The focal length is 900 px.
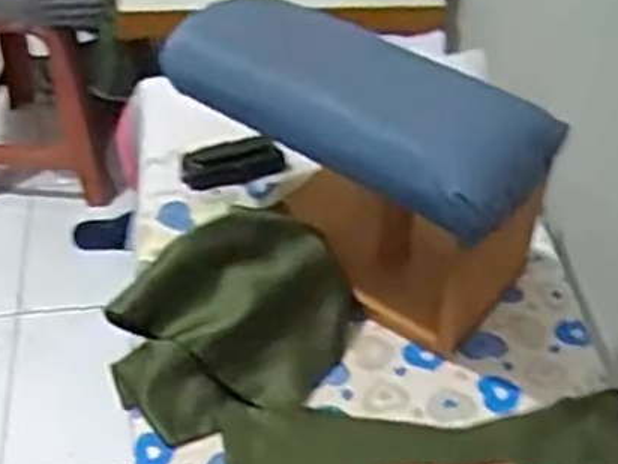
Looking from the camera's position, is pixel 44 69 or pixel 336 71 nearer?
pixel 336 71

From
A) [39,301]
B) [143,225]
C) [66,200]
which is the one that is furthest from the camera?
[66,200]

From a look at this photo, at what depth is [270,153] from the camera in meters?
0.95

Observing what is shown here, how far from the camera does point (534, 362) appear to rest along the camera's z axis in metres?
0.78

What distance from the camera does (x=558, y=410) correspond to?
74.1 cm

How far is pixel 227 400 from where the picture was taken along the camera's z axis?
0.74m

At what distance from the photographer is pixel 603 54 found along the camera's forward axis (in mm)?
1472

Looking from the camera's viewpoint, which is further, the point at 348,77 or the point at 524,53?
the point at 524,53

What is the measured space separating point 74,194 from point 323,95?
127.7cm

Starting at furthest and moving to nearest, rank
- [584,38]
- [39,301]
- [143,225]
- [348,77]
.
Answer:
1. [39,301]
2. [584,38]
3. [143,225]
4. [348,77]

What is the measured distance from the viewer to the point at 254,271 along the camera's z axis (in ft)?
2.56

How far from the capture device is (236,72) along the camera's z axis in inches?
29.79

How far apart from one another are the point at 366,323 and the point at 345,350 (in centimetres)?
4.3

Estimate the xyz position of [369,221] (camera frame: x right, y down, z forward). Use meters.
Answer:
(0.060, -0.010, 0.885)

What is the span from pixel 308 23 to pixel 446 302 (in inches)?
10.20

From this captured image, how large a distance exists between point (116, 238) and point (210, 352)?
114.4 cm

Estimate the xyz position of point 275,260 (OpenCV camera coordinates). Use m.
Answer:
(-0.029, 0.025, 0.788)

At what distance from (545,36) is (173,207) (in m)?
0.80

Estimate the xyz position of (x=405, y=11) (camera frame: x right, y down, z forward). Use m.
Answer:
(0.144, -0.326, 1.343)

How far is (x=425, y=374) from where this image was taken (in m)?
0.77

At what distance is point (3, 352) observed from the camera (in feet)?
5.59

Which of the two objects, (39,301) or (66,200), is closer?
(39,301)

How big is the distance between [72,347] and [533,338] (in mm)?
1183
